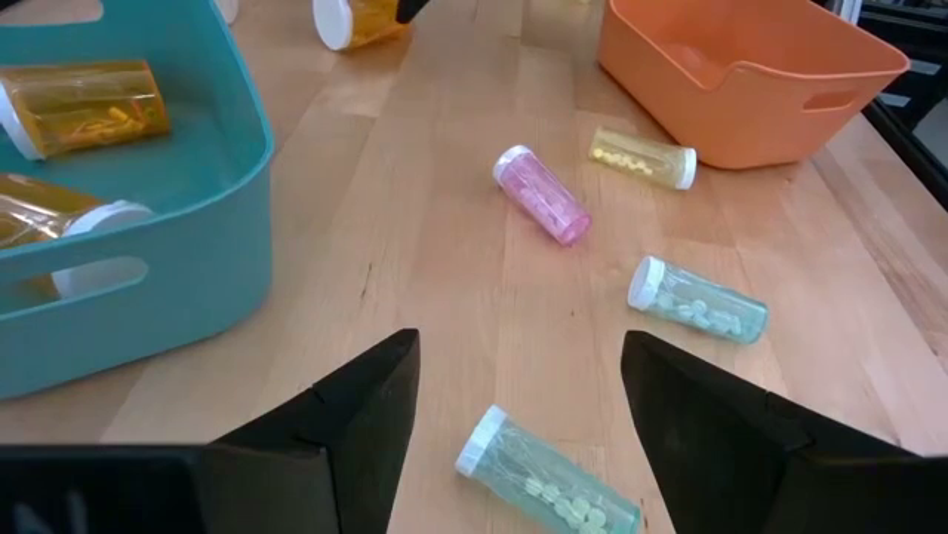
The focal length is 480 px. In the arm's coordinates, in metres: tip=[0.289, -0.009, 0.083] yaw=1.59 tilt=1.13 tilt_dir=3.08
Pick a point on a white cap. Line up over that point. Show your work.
White cap: at (485, 430)
Spot straight below the gripper: (462, 506)
Error right in the image ≈ 0.005 m
Error up in the image ≈ 0.019 m
Image right, in the arm's axes = (cos(yaw), sin(yaw)) = (cos(1.59), sin(1.59)) = (-0.019, 1.000)
Image up, in the arm's axes = (-sin(yaw), cos(yaw)) = (-1.000, -0.019)
Move = error right · image right + error up · image up = 0.005 · (-0.019, 1.000) + 0.019 · (-1.000, -0.019) = (-0.019, 0.005) m
New position = tip + move = (0.289, -0.009) + (-0.019, 0.005) = (0.270, -0.004) m
Length of the move = √((-0.019)² + 0.005²) = 0.01965 m
Lined up to begin with (within 0.02 m)? 0.01965 < 0.02, so yes
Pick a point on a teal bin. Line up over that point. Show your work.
Teal bin: at (196, 172)
Spot straight below the gripper: (462, 506)
Error right in the image ≈ -0.158 m
Error up in the image ≈ 0.168 m
Image right, in the arm's axes = (cos(yaw), sin(yaw)) = (cos(1.59), sin(1.59)) = (-0.019, 1.000)
Image up, in the arm's axes = (-sin(yaw), cos(yaw)) = (-1.000, -0.019)
Move = error right · image right + error up · image up = -0.158 · (-0.019, 1.000) + 0.168 · (-1.000, -0.019) = (-0.165, -0.161) m
New position = tip + move = (0.289, -0.009) + (-0.165, -0.161) = (0.124, -0.170) m
Length of the move = √((-0.165)² + (-0.161)²) = 0.231 m
Lined up to begin with (within 0.02 m)? 0.231 ≥ 0.02, so no
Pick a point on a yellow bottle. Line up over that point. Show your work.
Yellow bottle: at (74, 106)
Spot straight below the gripper: (462, 506)
Error right in the image ≈ -0.212 m
Error up in the image ≈ 0.171 m
Image right, in the arm's axes = (cos(yaw), sin(yaw)) = (cos(1.59), sin(1.59)) = (-0.019, 1.000)
Image up, in the arm's axes = (-sin(yaw), cos(yaw)) = (-1.000, -0.019)
Move = error right · image right + error up · image up = -0.212 · (-0.019, 1.000) + 0.171 · (-1.000, -0.019) = (-0.167, -0.215) m
New position = tip + move = (0.289, -0.009) + (-0.167, -0.215) = (0.122, -0.224) m
Length of the move = √((-0.167)² + (-0.215)²) = 0.272 m
Lined up to begin with (within 0.02 m)? 0.272 ≥ 0.02, so no
